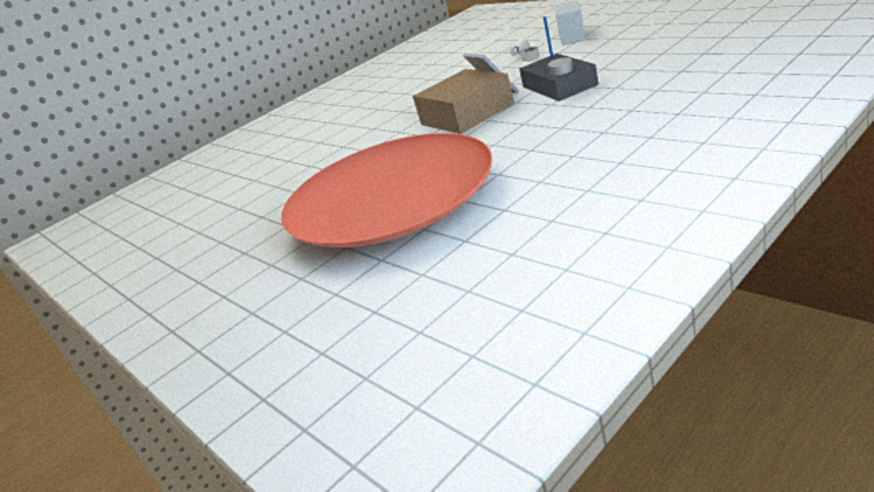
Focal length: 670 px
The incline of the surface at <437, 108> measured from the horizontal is 89°.
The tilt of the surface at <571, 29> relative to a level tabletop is 90°.
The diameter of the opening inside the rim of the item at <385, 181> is 232 mm.
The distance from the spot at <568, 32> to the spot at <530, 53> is 74 mm.
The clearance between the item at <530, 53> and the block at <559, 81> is 92 mm.
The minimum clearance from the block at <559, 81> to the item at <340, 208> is 160 mm.
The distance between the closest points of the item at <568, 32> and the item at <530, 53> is 41 mm.
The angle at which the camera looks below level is 30°.
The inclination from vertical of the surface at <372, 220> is 90°.
